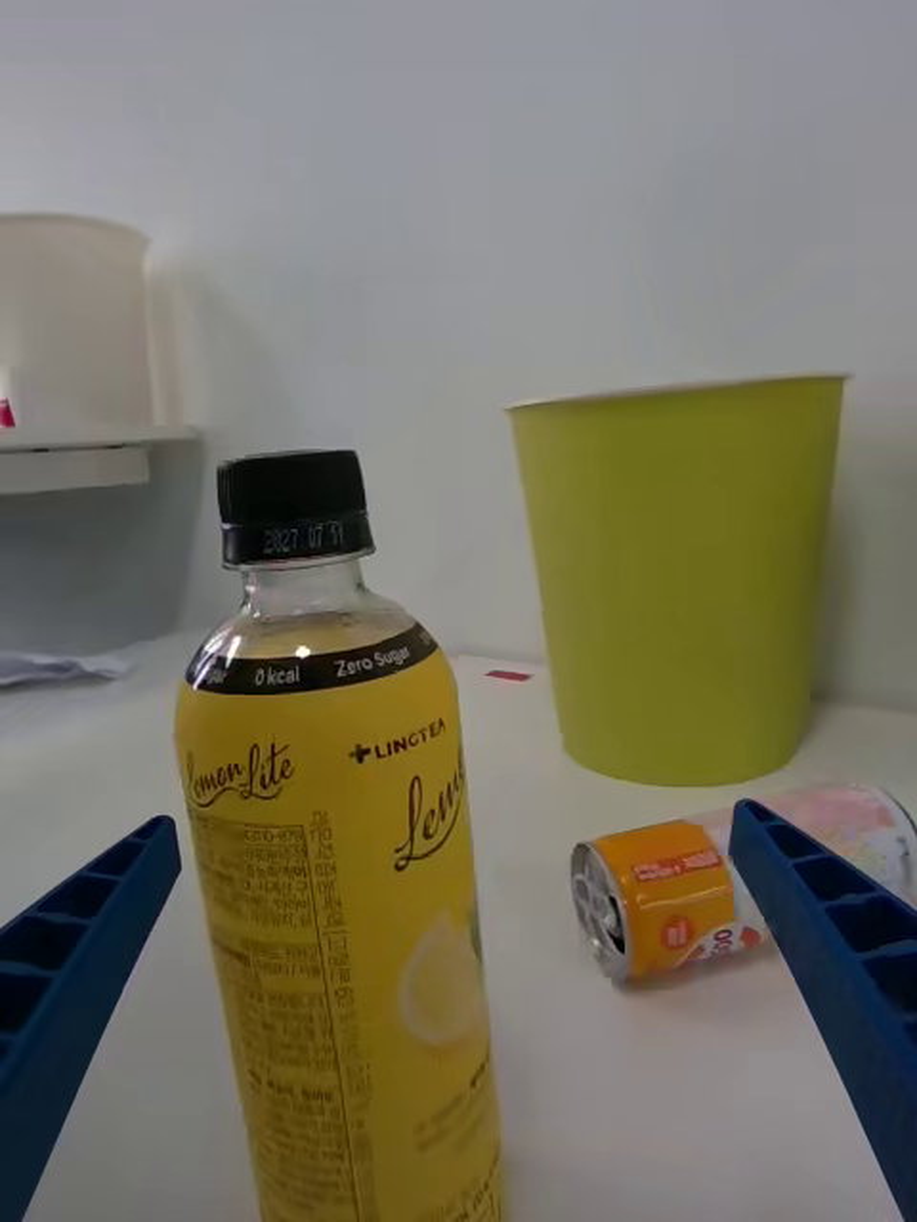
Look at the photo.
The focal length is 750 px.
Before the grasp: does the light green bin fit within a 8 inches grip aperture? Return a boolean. True
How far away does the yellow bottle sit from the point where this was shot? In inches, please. 5.6
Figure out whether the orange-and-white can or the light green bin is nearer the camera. orange-and-white can
